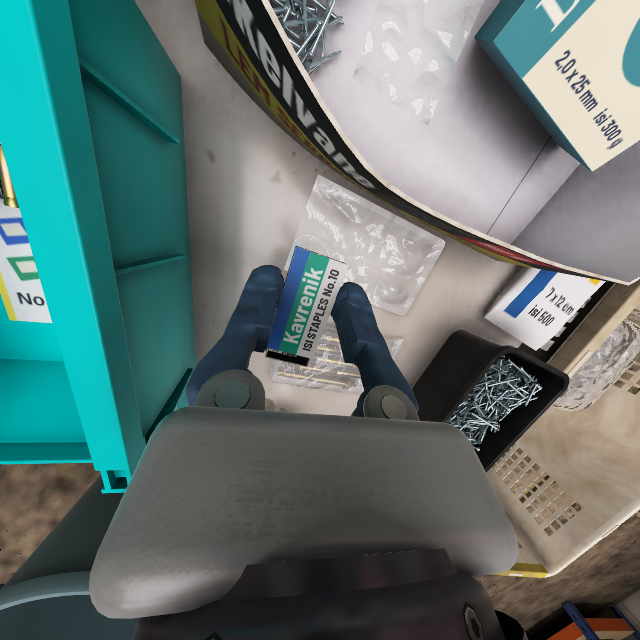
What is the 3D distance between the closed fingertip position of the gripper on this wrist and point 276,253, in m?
0.073

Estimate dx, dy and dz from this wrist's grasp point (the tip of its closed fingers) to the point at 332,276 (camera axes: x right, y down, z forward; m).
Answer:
(0.013, -0.007, -0.007)

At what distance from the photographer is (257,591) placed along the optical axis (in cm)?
2.9

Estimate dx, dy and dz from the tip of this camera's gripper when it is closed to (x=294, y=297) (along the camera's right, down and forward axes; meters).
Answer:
(-0.007, 0.003, -0.006)

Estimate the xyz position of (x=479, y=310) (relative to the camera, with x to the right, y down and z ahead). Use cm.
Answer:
(15.7, -0.9, 22.2)

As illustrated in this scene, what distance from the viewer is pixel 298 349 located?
127 mm

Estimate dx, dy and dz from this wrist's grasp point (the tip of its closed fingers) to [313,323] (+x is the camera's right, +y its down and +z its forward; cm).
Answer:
(0.3, 1.7, 0.0)

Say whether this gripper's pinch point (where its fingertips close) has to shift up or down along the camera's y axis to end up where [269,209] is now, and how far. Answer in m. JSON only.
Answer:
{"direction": "up", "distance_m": 0.067}

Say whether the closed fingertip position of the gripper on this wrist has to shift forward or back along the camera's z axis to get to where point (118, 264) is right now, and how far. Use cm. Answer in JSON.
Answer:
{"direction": "back", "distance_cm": 3.1}

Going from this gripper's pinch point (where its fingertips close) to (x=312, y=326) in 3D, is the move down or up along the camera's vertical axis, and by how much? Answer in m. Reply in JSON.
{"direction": "down", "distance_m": 0.018}

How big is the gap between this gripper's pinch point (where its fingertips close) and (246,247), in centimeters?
8.3

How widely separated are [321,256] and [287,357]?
0.063 m

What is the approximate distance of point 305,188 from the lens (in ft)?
0.538

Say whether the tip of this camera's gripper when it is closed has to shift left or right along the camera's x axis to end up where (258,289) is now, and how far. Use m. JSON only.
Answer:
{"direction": "left", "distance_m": 0.021}

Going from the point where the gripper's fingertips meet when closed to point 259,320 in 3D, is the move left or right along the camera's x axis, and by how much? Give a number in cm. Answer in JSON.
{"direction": "left", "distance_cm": 1.7}

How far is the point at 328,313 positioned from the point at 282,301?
0.025 metres

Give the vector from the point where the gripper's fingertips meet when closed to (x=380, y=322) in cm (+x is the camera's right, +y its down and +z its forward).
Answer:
(6.3, 1.7, 9.0)

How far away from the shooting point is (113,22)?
80mm

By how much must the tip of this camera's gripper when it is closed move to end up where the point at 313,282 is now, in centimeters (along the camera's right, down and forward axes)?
(0.3, -0.4, -0.7)
